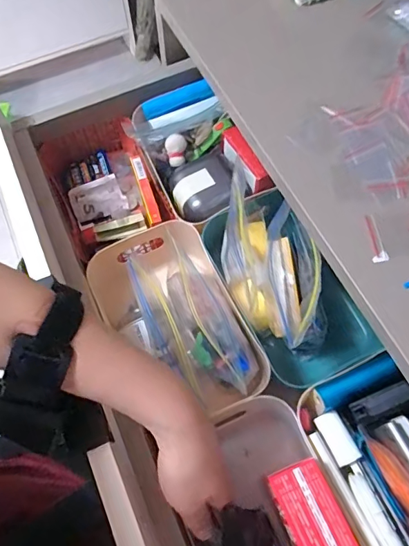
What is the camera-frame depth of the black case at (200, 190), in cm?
50.9
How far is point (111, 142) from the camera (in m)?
0.530
